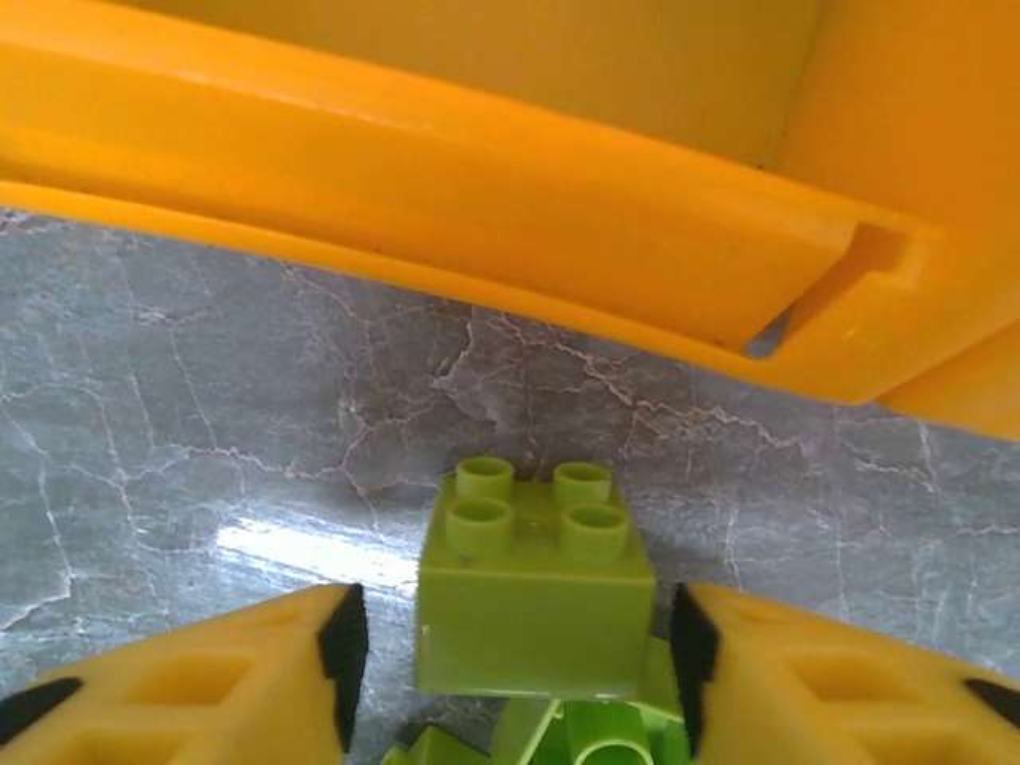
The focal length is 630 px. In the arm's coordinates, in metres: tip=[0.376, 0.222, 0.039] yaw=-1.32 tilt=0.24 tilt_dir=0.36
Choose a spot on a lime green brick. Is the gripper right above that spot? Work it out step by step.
Lime green brick: pixel (536, 580)
Spot straight below the gripper: (519, 611)
Error right in the picture ≈ 0.002 m
Error up in the picture ≈ 0.010 m
Picture right, in the arm's axes = (cos(yaw), sin(yaw)) = (cos(-1.32), sin(-1.32)) = (0.248, -0.969)
Picture up, in the arm's axes = (-sin(yaw), cos(yaw)) = (0.969, 0.248)
Move = error right × picture right + error up × picture up = 0.002 × (0.248, -0.969) + 0.010 × (0.969, 0.248) = (0.010, 0.001) m
Goal = tip + move = (0.376, 0.222) + (0.010, 0.001) = (0.386, 0.223) m
Length of the move = √(0.010² + 0.001²) = 0.010 m
Lined up (within 0.02 m)? 0.010 < 0.02, so yes
